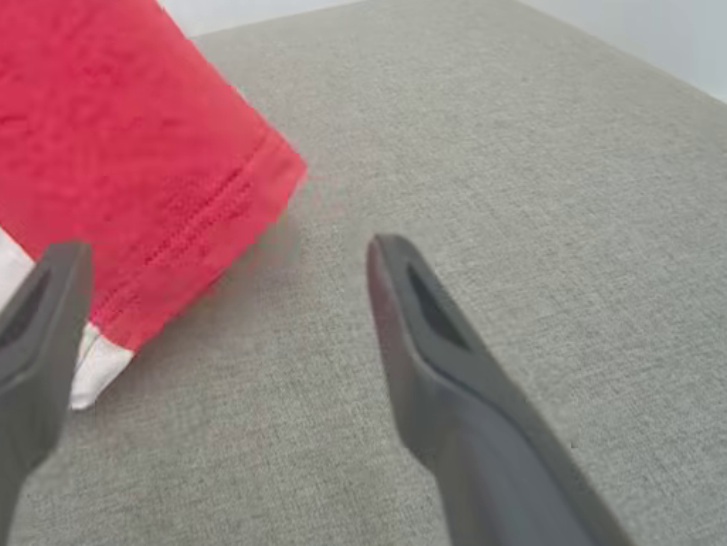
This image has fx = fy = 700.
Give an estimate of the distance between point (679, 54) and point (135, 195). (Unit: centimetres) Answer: 81 cm
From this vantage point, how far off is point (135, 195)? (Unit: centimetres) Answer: 21 cm
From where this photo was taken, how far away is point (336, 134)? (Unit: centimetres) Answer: 34 cm
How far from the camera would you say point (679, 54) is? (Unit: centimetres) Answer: 85 cm
